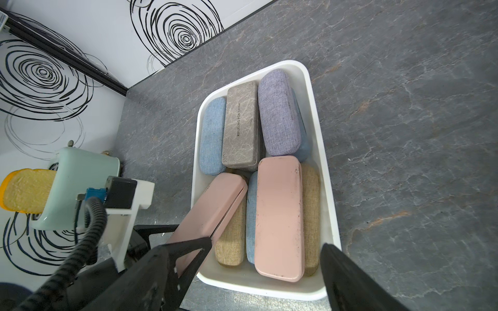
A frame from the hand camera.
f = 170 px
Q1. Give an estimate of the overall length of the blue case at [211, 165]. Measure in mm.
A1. 158 millimetres

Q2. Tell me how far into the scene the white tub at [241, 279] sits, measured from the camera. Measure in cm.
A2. 27.7 centimetres

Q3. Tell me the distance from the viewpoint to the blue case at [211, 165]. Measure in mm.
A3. 340 millimetres

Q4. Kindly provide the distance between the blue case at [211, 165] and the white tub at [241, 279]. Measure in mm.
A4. 186 millimetres

